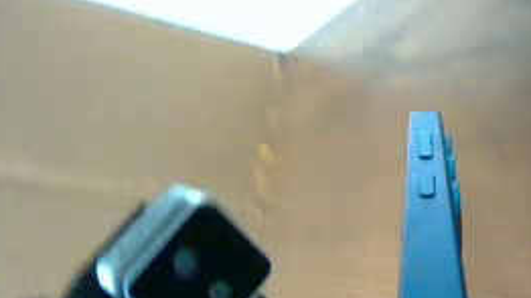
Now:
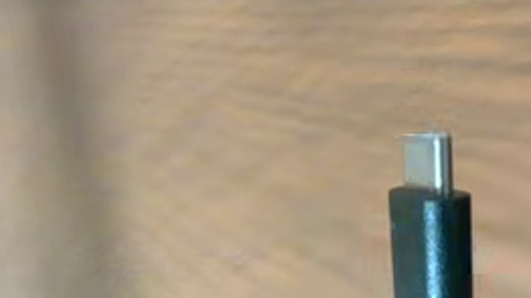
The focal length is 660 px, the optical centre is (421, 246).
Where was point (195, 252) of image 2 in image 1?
out of view
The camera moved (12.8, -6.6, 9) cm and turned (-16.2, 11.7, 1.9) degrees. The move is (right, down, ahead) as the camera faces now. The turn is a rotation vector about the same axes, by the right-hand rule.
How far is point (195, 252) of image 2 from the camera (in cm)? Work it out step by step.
In image 1: out of view, so can't triangulate
Depth by eye: about 23.7 cm
